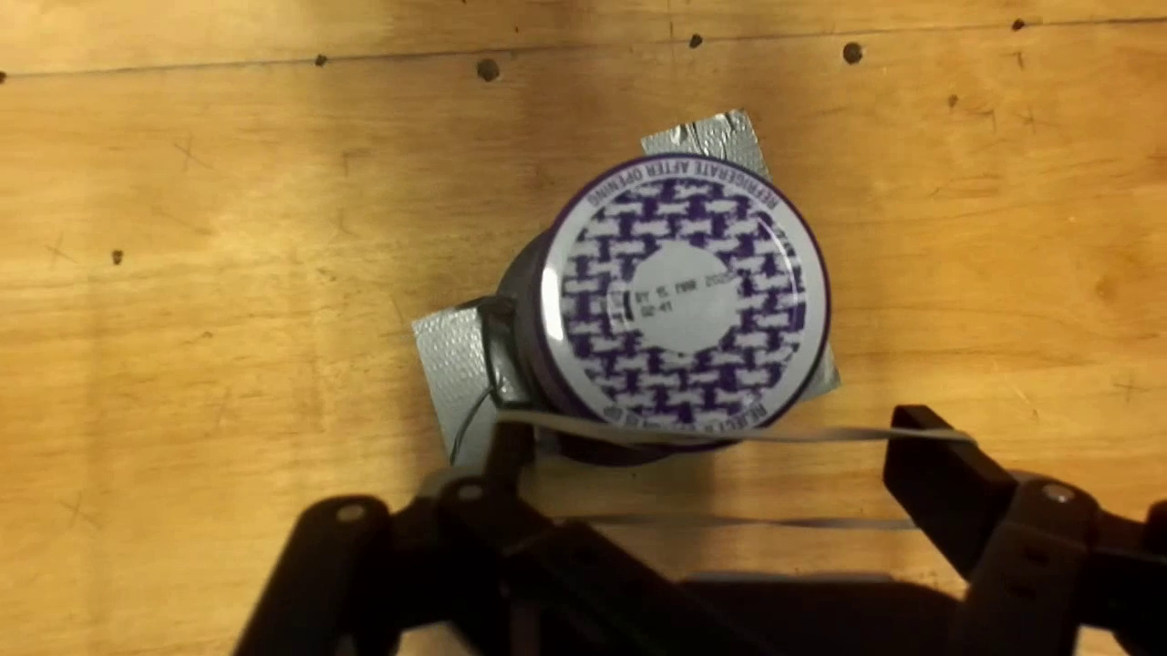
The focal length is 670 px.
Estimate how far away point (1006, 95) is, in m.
0.297
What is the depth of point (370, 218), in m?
0.274
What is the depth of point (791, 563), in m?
0.277
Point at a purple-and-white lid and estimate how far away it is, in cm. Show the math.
Location: (682, 292)
Endpoints: (538, 280), (828, 303)
Apparent span = √((828 − 538)² + (303 − 280)²) = 291 px
Real span ≈ 6.3 cm
Depth = focal length × real span / apparent span = 670 × 6.3 / 291 = 14.5 cm
